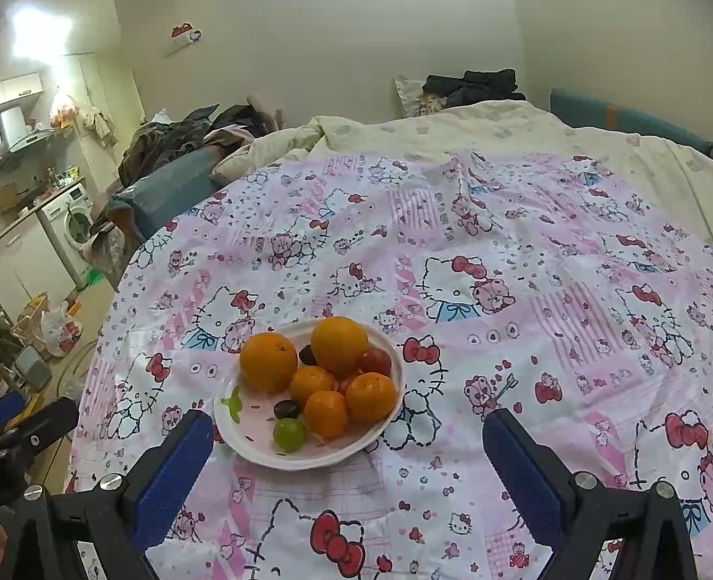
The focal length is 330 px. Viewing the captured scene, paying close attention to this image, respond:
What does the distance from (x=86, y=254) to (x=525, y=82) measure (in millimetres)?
1903

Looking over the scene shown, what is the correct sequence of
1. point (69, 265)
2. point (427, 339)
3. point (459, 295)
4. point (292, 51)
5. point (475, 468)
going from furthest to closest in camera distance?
point (69, 265)
point (292, 51)
point (459, 295)
point (427, 339)
point (475, 468)

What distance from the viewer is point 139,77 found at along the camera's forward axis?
46.81 inches

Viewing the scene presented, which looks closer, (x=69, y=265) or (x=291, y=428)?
(x=291, y=428)

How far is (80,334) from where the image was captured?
4.774ft

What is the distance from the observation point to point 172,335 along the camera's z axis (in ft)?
1.327

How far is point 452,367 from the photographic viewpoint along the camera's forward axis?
305 millimetres

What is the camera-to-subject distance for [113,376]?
1.267 ft

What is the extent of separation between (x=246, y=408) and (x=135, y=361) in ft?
0.642

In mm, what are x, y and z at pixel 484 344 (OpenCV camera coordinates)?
(134, 55, 322)

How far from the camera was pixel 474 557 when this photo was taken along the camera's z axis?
16.1 centimetres

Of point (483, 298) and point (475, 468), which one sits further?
point (483, 298)

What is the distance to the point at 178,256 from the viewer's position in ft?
1.789

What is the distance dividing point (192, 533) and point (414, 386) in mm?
254

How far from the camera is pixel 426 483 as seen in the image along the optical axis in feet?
0.730

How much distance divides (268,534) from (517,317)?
32.8cm

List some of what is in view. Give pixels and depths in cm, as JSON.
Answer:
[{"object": "green grape", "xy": [290, 432], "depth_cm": 26.8}, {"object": "cream quilt", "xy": [468, 125], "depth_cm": 108.2}, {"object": "pink Hello Kitty cloth", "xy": [521, 312], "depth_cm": 33.4}]

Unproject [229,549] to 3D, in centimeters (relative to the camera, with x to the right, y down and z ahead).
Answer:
(-10.5, 21.2, 19.2)
